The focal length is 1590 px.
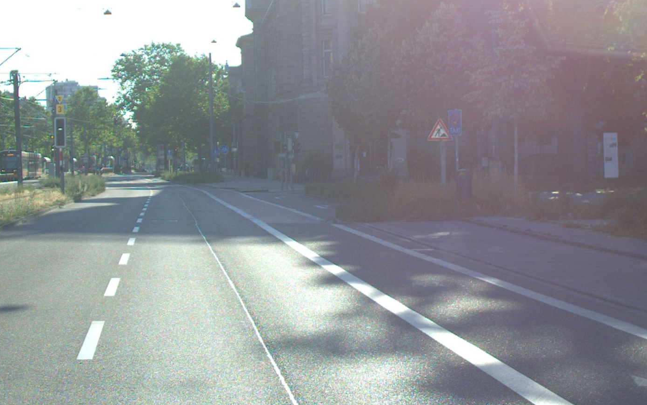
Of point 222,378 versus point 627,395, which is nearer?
point 627,395

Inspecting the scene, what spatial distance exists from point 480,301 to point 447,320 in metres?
2.32

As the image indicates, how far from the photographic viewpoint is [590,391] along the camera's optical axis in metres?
10.8

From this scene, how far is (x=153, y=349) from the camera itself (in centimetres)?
1306

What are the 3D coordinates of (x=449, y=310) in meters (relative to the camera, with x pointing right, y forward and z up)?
(1.31, 16.72, -1.12)

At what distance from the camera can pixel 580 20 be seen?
66.5 metres

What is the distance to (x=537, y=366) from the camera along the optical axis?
1213 cm

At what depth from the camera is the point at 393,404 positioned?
10247 mm

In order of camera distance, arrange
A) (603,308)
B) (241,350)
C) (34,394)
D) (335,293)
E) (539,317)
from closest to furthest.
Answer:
(34,394) < (241,350) < (539,317) < (603,308) < (335,293)

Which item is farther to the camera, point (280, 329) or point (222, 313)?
point (222, 313)

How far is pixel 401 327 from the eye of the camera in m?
14.9

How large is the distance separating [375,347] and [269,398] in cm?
296

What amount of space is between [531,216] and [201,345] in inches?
940

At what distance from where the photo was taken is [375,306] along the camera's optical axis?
17067 mm

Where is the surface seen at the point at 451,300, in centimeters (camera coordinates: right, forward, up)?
(143, 1781, -108)

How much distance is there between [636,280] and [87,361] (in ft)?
31.1

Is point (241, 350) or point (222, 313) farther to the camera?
point (222, 313)

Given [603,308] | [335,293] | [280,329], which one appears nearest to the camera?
[280,329]

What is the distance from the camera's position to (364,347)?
524 inches

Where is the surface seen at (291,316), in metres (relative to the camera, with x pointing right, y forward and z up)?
(-0.31, 15.79, -1.12)

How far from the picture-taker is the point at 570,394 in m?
10.7

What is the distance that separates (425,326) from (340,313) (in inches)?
52.7

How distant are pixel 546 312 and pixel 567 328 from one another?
64.2 inches
